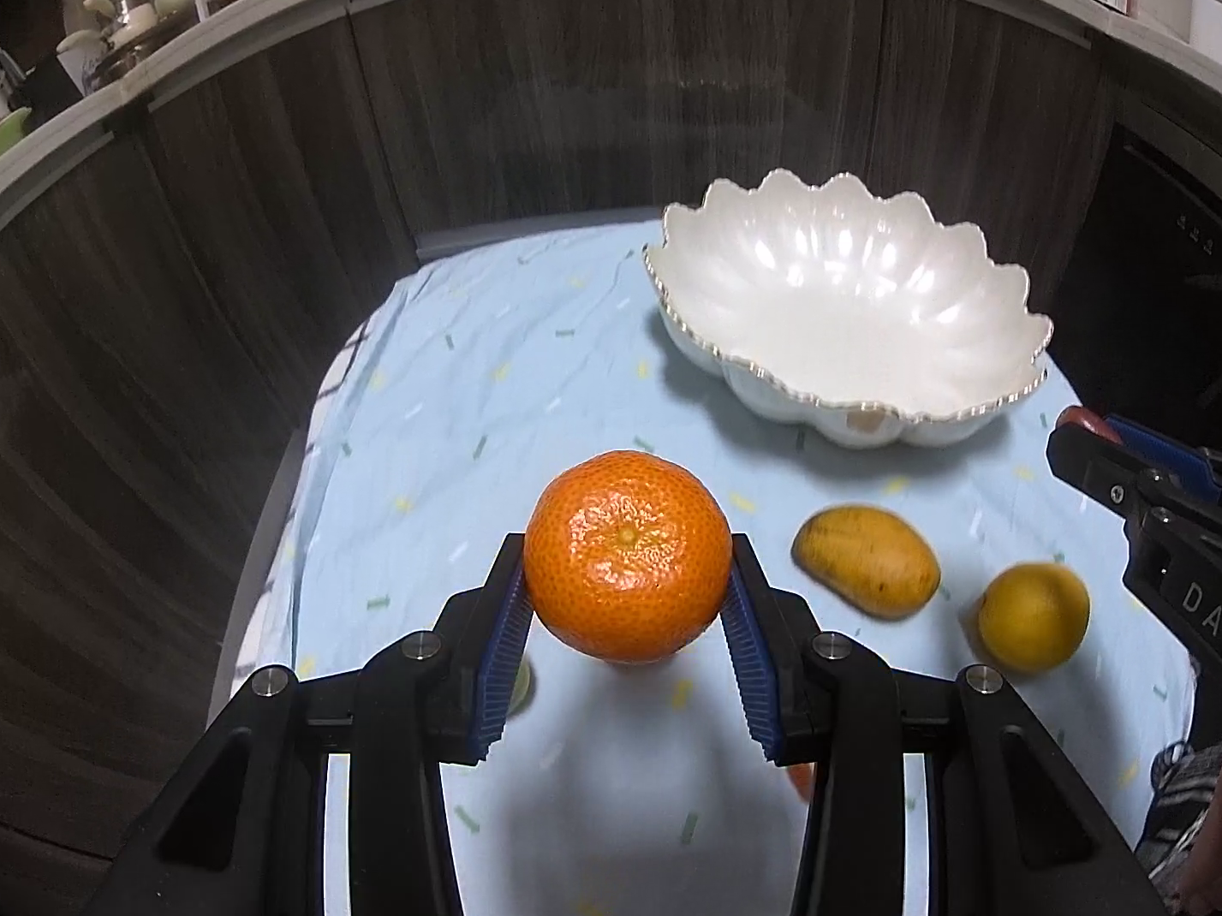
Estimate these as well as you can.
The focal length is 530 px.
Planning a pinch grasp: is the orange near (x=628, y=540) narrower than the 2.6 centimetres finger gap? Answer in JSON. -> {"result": false}
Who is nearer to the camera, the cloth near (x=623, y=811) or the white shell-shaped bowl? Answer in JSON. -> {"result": "cloth"}
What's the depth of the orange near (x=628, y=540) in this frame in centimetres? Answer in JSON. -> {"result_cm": 9.4}
